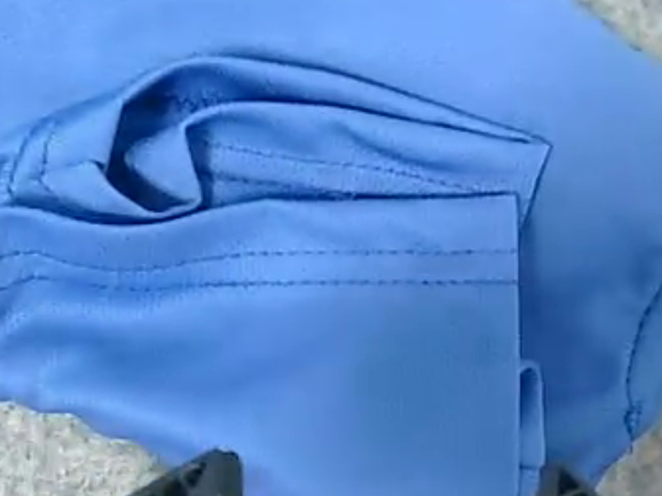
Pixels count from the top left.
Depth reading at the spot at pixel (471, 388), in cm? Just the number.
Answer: 17
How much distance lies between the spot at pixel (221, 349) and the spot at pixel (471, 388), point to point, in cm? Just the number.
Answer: 5
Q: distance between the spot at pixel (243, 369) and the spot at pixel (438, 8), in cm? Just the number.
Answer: 8
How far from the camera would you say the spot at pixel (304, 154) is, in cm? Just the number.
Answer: 17
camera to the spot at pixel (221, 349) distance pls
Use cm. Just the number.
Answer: 16
